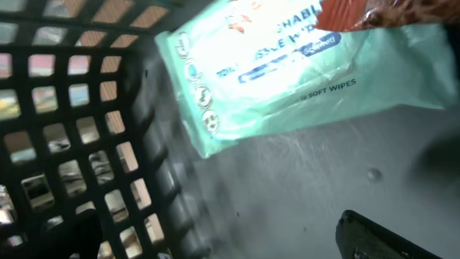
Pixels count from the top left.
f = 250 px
Panning which way, right or left, would carry the red snack wrapper out of view before it ever reaches the centre?
left
If the camera were rotated 180 degrees about its viewing axis, would the red snack wrapper appear to the left of the gripper?
yes
